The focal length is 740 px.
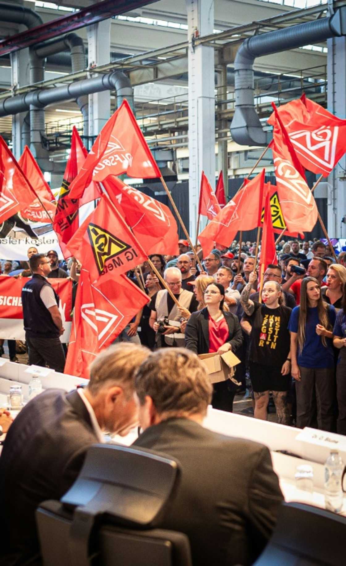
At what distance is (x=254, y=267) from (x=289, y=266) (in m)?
0.91

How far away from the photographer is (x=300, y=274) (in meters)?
8.74

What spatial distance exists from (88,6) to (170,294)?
14886mm

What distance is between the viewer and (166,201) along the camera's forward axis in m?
32.3

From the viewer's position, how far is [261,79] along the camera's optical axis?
26375 millimetres

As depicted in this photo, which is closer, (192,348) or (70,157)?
(192,348)

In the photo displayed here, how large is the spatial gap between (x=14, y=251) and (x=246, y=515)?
25.9 feet

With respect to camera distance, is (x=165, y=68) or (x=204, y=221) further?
(x=165, y=68)

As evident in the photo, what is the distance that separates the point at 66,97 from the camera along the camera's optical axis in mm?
22000

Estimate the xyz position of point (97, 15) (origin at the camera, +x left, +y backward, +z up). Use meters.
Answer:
(2.02, -19.70, 7.13)

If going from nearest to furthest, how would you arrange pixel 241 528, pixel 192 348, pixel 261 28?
pixel 241 528
pixel 192 348
pixel 261 28

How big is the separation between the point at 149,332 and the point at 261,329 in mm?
2518

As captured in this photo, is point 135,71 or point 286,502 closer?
point 286,502

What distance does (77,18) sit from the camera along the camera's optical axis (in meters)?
20.3

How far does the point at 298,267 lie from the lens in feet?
28.7

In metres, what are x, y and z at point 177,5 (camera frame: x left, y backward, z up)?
(-0.13, -22.67, 8.53)

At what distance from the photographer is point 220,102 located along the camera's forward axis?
22.2 meters

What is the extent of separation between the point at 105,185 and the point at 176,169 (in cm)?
2218

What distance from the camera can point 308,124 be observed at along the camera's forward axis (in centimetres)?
891

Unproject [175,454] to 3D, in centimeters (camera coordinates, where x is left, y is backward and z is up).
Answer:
(-1, -219, -51)

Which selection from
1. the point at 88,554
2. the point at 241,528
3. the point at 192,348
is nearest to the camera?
the point at 88,554

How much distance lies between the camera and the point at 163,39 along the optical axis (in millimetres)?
25609

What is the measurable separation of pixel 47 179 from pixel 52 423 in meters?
32.4
